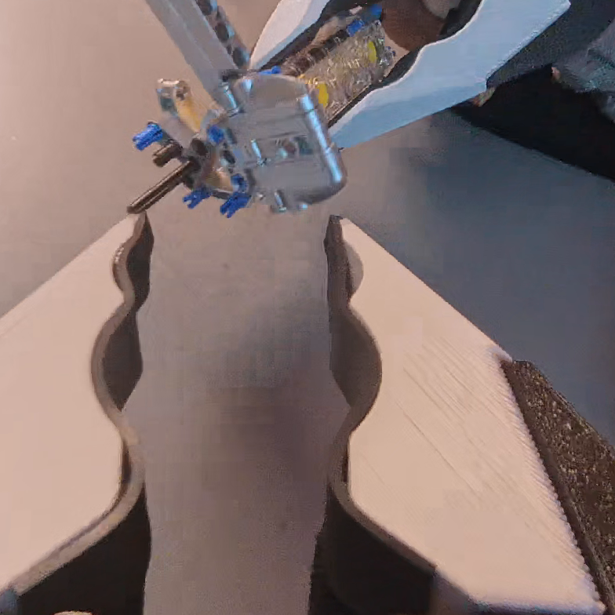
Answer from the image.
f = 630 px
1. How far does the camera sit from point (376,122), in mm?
211 millimetres
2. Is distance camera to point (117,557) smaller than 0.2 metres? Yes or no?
Yes
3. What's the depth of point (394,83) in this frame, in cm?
20.7 centimetres
